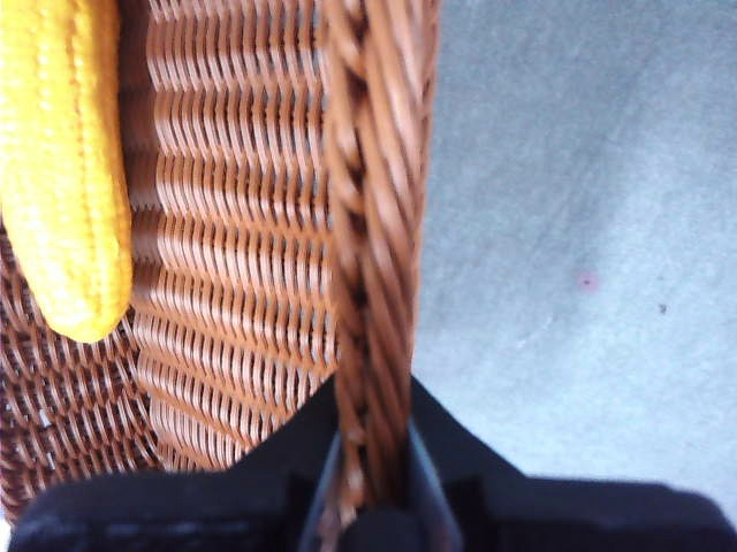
> pixel (598,41) or pixel (355,520) nearer to camera
Pixel (355,520).
> What's the distance to pixel (480,186) from the camera position?
0.253 m.
> Which is nearest the camera out of pixel (478,209) and pixel (77,189)?
Pixel (77,189).
> Guess how far pixel (31,47) is from the lens.
0.181 m.
> If you stretched a string from pixel (480,186) straight to pixel (598,41), how long would it be?
0.080 m.
